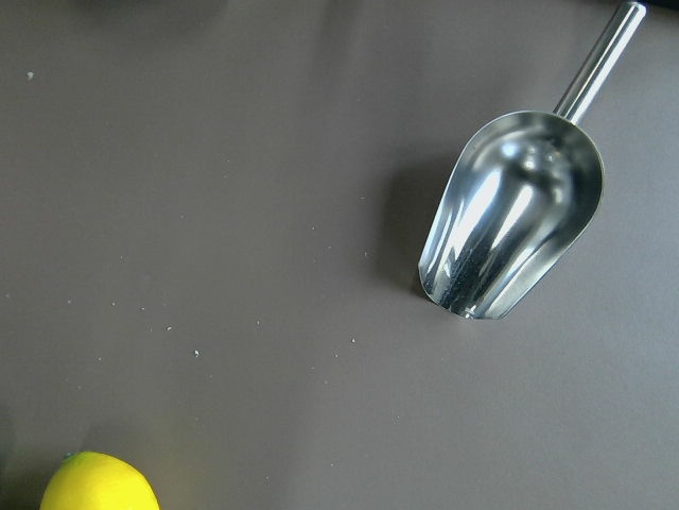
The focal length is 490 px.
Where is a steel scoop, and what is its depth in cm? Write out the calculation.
Pixel: (522, 193)
Edges: (483, 126), (601, 185)
Apparent size = √((601 − 483)² + (185 − 126)²) = 132 px
True size ≈ 8.8 cm
Distance from the camera = focal length × true size ÷ apparent size = 490 × 8.8 ÷ 132 = 32.7 cm
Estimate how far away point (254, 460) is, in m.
0.35
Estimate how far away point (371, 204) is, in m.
0.37
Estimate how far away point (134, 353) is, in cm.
35.7
